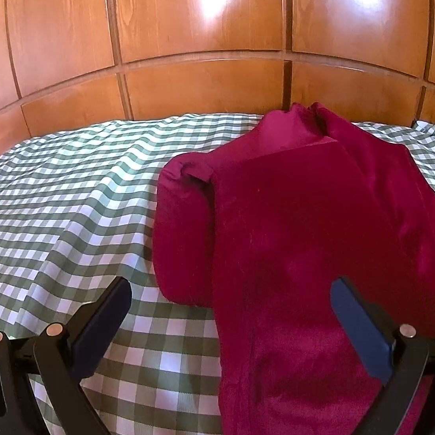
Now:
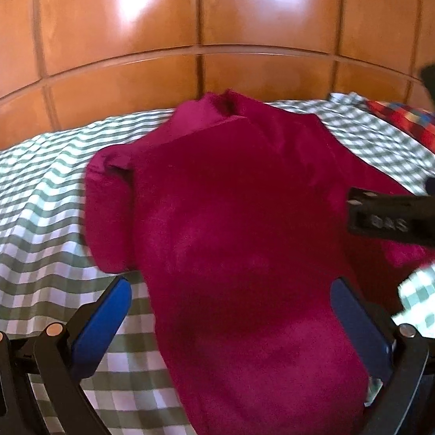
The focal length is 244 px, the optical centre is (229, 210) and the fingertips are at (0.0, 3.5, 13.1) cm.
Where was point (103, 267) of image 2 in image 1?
[166, 293]
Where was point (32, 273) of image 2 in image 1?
[84, 279]
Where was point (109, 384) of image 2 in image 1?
[151, 418]
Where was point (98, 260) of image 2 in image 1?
[161, 283]
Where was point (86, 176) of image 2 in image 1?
[159, 180]
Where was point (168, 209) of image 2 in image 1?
[249, 239]
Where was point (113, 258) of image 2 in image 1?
[180, 286]
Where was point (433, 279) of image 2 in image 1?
out of view
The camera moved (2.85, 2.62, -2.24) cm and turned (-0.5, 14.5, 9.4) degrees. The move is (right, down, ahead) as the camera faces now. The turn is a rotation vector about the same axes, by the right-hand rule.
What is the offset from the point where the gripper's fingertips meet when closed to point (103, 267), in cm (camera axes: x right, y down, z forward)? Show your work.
Same point in image 1: (166, 293)
Lens distortion: significant, but it mostly cancels in the depth
Corrected for the turn = (166, 293) rotated by (0.5, -14.5, -9.4) degrees = (111, 314)
Shift in y = 314 - 267 = 47 px
Pixels from centre = 314 - 210 = 104 px
Depth = (focal length × move down - pixels from centre × move ahead) / shift = (244 × 2.62 - 104 × (-2.24)) / 47 = (639.28 - (-232.96)) / 47 = 872.24 / 47 = 18.6 cm
Right of the camera ≈ -10.9 cm
Down from the camera ≈ 5.0 cm
Offset = (right, down, depth) - fingertips = (-10.9, 5.0, 18.6) - (0.0, 3.5, 13.1) = (-10.9, 1.5, 5.5) cm
Is that point where the fingertips would close? no
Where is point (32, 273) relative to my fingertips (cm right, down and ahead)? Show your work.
Same point in image 1: (84, 279)
Lens distortion: significant, but it mostly cancels in the depth
Corrected for the turn = (84, 279) rotated by (0.5, -14.5, -9.4) degrees = (2, 324)
Shift in y = 324 - 273 = 51 px
Pixels from centre = 324 - 210 = 114 px
Depth = (focal length × move down - pixels from centre × move ahead) / shift = (244 × 2.62 - 114 × (-2.24)) / 51 = (639.28 - (-255.36)) / 51 = 894.64 / 51 = 17.5 cm
Right of the camera ≈ -19.4 cm
Down from the camera ≈ 6.3 cm
Offset = (right, down, depth) - fingertips = (-19.4, 6.3, 17.5) - (0.0, 3.5, 13.1) = (-19.4, 2.8, 4.4) cm
Is that point where the fingertips would close? no
